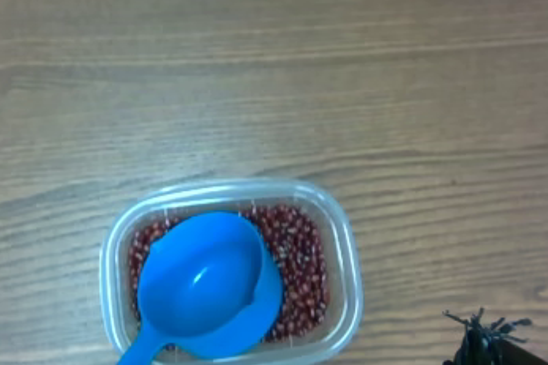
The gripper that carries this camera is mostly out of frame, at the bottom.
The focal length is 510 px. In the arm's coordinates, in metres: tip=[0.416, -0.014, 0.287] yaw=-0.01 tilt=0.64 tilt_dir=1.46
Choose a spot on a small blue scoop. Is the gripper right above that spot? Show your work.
Small blue scoop: at (210, 285)
Going straight down, the gripper lands at: (182, 304)
Gap right in the image ≈ 0.015 m
Gap up in the image ≈ 0.010 m
Image right, in the arm's axes = (cos(yaw), sin(yaw)) = (cos(-0.01), sin(-0.01)) = (1.000, -0.010)
Image up, in the arm's axes = (-sin(yaw), cos(yaw)) = (0.010, 1.000)
Move = gap right · image right + gap up · image up = 0.015 · (1.000, -0.010) + 0.010 · (0.010, 1.000) = (0.015, 0.010) m
New position = tip + move = (0.416, -0.014) + (0.015, 0.010) = (0.431, -0.004) m
Distance to move = √(0.015² + 0.010²) = 0.018 m
Lined up (within 0.02 m)? 0.018 < 0.02, so yes
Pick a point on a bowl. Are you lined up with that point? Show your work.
Bowl: at (183, 201)
Going straight down, the gripper lands at: (182, 304)
Gap right in the image ≈ 0.000 m
Gap up in the image ≈ 0.061 m
Image right, in the arm's axes = (cos(yaw), sin(yaw)) = (cos(-0.01), sin(-0.01)) = (1.000, -0.010)
Image up, in the arm's axes = (-sin(yaw), cos(yaw)) = (0.010, 1.000)
Move = gap right · image right + gap up · image up = 0.000 · (1.000, -0.010) + 0.061 · (0.010, 1.000) = (0.001, 0.061) m
New position = tip + move = (0.416, -0.014) + (0.001, 0.061) = (0.417, 0.047) m
Distance to move = √(0.001² + 0.061²) = 0.061 m
Lined up (within 0.02 m)? 0.061 ≥ 0.02, so no
